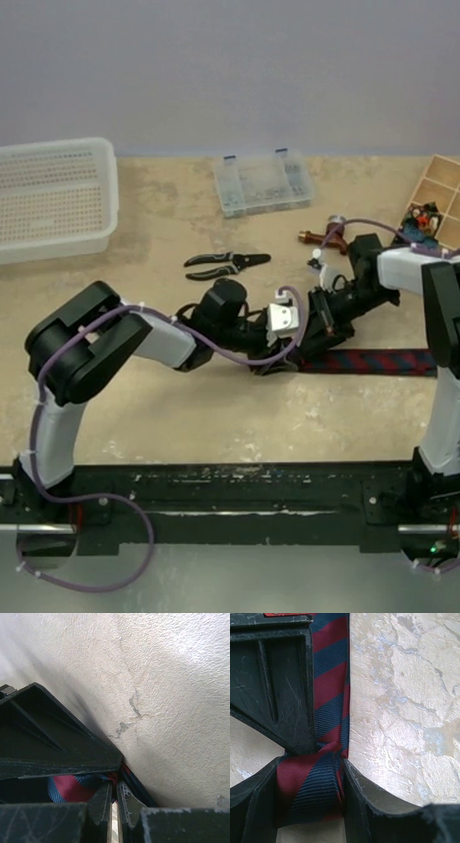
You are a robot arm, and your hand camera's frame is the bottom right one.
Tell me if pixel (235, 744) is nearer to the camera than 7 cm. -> No.
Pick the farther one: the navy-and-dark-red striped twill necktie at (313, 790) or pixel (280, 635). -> The navy-and-dark-red striped twill necktie at (313, 790).
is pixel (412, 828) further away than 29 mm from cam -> Yes.
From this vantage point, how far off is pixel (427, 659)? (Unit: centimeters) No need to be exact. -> 21 cm.
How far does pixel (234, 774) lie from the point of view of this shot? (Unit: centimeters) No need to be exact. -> 14 cm.
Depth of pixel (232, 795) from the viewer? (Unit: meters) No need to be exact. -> 0.08 m.
